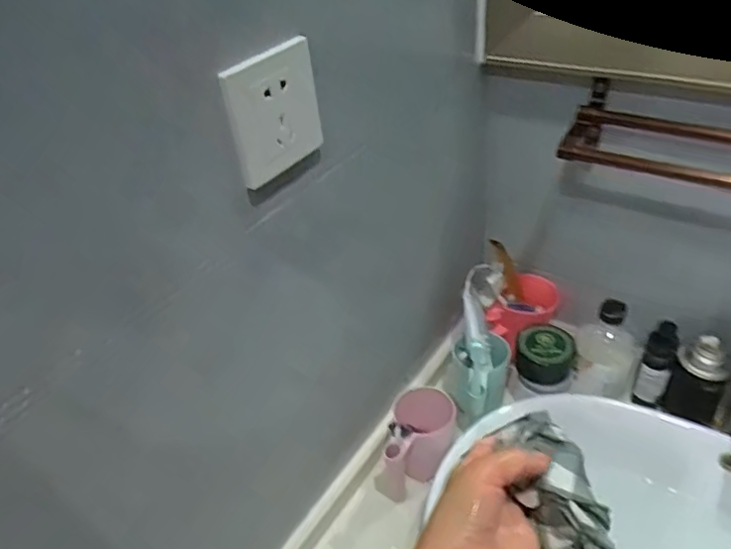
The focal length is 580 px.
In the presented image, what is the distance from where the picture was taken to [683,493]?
68.9 centimetres

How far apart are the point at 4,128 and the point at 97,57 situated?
8.4cm

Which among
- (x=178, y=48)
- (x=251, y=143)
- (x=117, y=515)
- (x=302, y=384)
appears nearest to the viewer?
(x=178, y=48)

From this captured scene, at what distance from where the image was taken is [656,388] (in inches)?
29.83

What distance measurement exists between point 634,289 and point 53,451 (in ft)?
2.288

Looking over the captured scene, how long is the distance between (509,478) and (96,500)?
0.336m

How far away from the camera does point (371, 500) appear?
0.714 metres

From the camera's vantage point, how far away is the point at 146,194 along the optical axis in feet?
1.083

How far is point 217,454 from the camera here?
580 mm

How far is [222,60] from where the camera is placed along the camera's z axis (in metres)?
0.369

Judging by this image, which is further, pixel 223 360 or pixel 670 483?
pixel 670 483

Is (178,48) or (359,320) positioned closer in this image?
(178,48)

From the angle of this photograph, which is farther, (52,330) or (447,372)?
(447,372)

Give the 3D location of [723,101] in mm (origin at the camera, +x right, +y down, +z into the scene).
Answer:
(392, -189, 632)

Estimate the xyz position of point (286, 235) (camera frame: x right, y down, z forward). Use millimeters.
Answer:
(-69, -34, 508)

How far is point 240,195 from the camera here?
43.0 cm

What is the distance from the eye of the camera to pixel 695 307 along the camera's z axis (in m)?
0.734

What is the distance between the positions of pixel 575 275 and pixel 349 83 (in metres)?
0.466

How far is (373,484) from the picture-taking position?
2.453 ft

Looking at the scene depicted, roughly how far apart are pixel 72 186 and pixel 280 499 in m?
0.535

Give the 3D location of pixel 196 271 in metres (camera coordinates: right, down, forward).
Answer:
(-0.124, -0.003, 0.425)

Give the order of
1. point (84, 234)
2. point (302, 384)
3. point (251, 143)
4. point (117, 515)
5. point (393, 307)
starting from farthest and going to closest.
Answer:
point (393, 307)
point (302, 384)
point (117, 515)
point (251, 143)
point (84, 234)

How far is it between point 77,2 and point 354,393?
578 mm
